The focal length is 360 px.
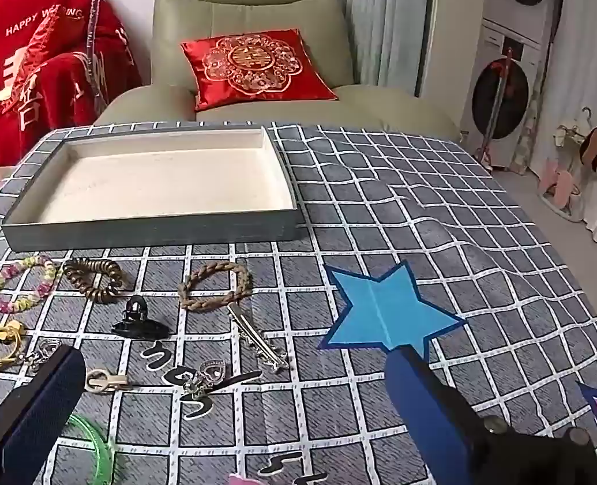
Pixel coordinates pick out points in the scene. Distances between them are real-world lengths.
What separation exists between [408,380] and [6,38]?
1833 mm

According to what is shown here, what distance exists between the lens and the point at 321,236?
35.0 cm

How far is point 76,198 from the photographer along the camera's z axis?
1.148ft

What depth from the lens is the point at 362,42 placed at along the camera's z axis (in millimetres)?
1294

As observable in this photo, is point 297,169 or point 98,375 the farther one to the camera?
point 297,169

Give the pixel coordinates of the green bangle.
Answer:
(76, 478)

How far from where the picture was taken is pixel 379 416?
0.211 meters

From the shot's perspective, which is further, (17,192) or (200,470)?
(17,192)

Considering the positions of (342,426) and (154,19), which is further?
(154,19)

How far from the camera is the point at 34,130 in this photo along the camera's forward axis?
2.477 feet

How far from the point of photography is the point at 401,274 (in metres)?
0.322

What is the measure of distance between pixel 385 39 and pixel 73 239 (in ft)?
4.277

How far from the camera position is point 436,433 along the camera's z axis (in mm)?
74

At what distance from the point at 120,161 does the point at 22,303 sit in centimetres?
25.6

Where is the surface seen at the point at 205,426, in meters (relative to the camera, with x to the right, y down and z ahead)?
(-0.053, 0.112, 0.190)

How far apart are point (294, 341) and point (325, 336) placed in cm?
2.4

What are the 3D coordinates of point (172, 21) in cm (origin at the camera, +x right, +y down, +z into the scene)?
(-42.7, -83.0, 107.4)

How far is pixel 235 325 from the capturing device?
0.254 metres
